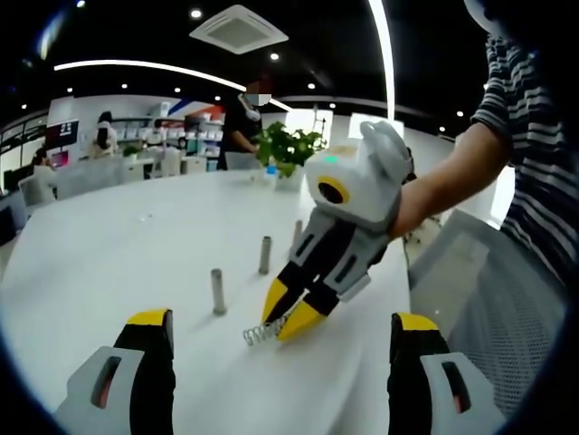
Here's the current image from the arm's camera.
- What's the distance to the surface at (245, 241) from the camera position? Give it in millimetres. Just the number.
= 365
- Compare the surface at (326, 346) with the surface at (298, 92): which one is closer to the camera?
= surface at (326, 346)
- Which has the larger depth value, the surface at (330, 188) or the surface at (175, 125)?
= surface at (175, 125)
- The surface at (377, 324): less than 80 millimetres from camera? Return a boolean.
= false
